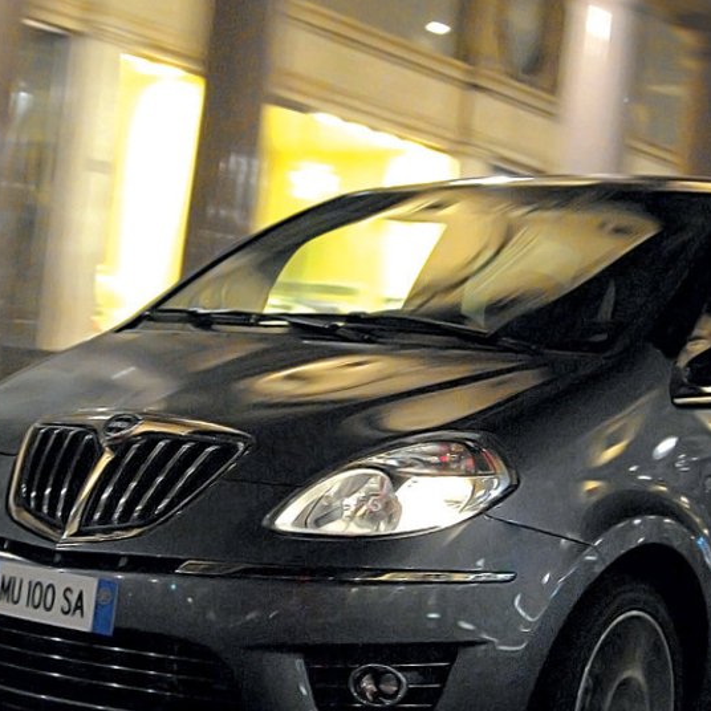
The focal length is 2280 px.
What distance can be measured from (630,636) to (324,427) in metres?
0.90

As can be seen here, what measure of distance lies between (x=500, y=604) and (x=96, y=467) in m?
0.90

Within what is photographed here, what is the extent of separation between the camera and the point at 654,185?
243 inches

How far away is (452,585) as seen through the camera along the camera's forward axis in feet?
15.2

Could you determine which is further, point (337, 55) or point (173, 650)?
point (337, 55)

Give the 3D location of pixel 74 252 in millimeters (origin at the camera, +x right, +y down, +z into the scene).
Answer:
(-2148, -787, 17357)

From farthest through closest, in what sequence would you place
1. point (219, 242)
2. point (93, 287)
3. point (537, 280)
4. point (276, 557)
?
point (93, 287) → point (219, 242) → point (537, 280) → point (276, 557)

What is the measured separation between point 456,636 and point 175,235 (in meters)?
13.5

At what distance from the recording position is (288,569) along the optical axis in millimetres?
4567

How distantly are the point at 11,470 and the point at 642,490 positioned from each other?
4.59 ft

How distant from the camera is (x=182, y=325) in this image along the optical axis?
5.84 meters

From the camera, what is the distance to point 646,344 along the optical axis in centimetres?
535

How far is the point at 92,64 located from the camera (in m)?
17.5

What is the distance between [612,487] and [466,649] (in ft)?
1.88

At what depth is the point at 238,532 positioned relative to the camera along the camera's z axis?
4.61m

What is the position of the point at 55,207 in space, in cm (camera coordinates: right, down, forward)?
(-228, -112, 1718)

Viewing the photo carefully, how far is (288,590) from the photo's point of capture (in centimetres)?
456

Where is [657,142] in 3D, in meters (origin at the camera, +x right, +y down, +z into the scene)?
(3.09, -2.18, 23.44)

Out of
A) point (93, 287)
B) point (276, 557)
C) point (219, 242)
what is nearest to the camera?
point (276, 557)

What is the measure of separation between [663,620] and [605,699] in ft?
0.94

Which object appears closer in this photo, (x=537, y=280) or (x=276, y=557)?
(x=276, y=557)

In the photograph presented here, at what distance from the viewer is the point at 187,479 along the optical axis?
4716 mm
